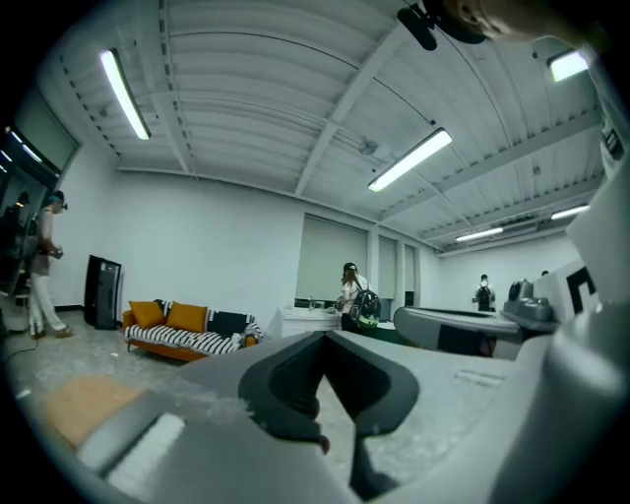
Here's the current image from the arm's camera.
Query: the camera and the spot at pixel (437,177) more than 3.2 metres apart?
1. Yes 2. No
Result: 2
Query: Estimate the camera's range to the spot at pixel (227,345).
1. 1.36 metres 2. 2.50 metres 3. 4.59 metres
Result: 1
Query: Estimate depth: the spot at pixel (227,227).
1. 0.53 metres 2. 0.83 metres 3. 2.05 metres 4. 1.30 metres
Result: 3
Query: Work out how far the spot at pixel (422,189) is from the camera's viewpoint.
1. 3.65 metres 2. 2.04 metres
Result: 2
